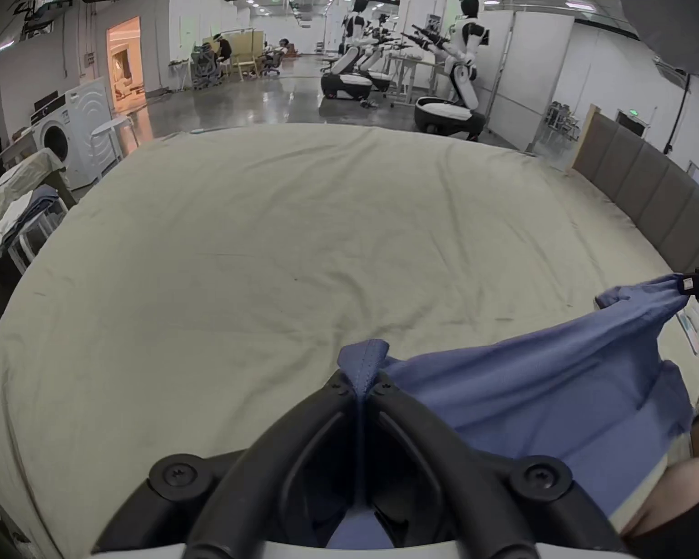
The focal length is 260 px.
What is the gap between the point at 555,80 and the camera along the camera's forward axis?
144.3cm

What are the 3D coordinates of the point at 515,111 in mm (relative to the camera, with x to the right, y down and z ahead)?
(1940, -1938, 2171)

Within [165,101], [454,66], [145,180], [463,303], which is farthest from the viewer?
[165,101]

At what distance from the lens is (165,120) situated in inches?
105.99

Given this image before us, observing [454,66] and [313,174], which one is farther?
[454,66]

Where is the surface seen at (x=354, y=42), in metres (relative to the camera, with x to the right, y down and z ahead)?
(0.027, -3.087, 2.408)

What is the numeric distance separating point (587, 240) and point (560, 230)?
10.1 cm

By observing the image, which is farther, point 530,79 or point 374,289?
point 530,79

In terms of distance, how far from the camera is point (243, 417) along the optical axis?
20.6 centimetres

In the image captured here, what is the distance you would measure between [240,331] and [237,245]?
0.464 feet

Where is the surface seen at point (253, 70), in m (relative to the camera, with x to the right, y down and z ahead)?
(-2.553, -5.288, 4.875)

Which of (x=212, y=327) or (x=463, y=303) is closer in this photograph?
(x=212, y=327)

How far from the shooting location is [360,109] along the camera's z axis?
279.8cm

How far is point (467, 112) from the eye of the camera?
78.41 inches

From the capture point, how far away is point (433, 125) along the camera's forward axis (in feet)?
6.920

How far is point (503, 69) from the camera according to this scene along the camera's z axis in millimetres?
2096

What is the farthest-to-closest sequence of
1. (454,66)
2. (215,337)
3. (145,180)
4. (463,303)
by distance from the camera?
(454,66)
(145,180)
(463,303)
(215,337)

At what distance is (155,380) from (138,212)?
372mm

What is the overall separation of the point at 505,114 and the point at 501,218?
10.202 ft

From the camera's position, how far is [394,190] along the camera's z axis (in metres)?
0.489

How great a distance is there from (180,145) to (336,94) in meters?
3.195

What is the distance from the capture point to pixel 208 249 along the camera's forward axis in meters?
0.342

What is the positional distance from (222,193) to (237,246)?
16.7 centimetres
